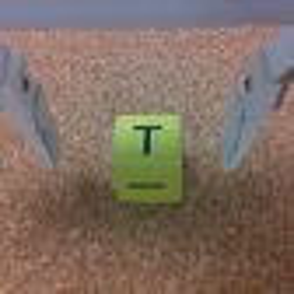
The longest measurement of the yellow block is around 4.4cm.
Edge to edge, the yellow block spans 3.1cm.
